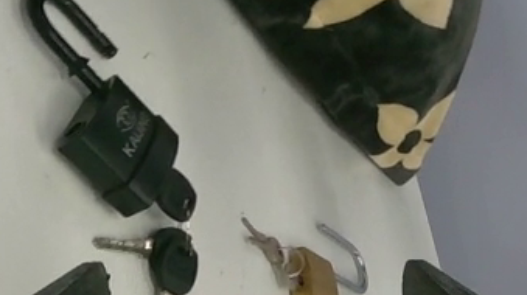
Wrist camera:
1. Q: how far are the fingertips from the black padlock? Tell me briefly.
Around 0.153 m, I'd say.
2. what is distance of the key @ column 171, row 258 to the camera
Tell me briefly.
Somewhere near 0.310 m.
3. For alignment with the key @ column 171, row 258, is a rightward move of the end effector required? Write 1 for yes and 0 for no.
0
